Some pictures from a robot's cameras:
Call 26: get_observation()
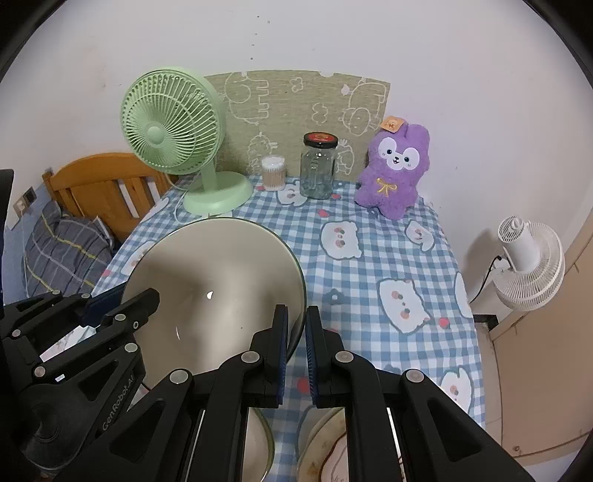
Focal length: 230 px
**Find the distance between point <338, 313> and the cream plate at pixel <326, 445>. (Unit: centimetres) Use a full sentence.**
The distance from point <338, 313> to the cream plate at pixel <326, 445> is 18.7 centimeters.

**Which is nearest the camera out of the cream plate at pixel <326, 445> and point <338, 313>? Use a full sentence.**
Weighing the cream plate at pixel <326, 445> against point <338, 313> for camera distance, the nearer is the cream plate at pixel <326, 445>.

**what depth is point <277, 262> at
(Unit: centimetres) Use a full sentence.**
Measured from the camera, point <277, 262> is 13.9 centimeters away.

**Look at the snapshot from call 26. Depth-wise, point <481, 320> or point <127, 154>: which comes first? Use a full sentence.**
Checking point <481, 320> against point <127, 154>, the one with less depth is point <127, 154>.

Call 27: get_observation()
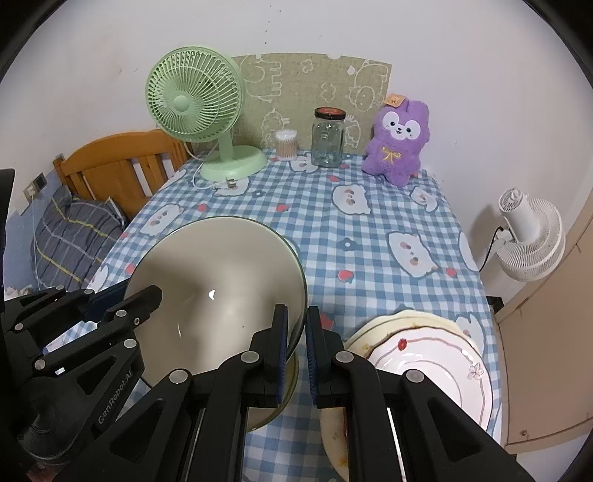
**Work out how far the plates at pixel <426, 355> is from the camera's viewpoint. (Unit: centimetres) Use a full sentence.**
In this image, the depth of the plates at pixel <426, 355> is roughly 20.5 centimeters.

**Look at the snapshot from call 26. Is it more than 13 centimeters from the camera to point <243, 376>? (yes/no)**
No

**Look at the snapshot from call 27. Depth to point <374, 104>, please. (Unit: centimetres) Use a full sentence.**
Measured from the camera, point <374, 104> is 45.1 centimeters away.

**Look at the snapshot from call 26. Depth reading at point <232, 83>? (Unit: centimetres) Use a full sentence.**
Along the camera's viewing axis, point <232, 83> is 40.0 centimeters out.

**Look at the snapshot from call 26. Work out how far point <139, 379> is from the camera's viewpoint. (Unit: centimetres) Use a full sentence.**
In camera coordinates, point <139, 379> has a depth of 7.5 centimeters.

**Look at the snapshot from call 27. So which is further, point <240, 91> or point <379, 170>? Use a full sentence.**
Between point <240, 91> and point <379, 170>, the one lying at greater depth is point <379, 170>.

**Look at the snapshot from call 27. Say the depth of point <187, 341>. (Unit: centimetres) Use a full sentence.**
Point <187, 341> is at a depth of 15.2 centimeters.

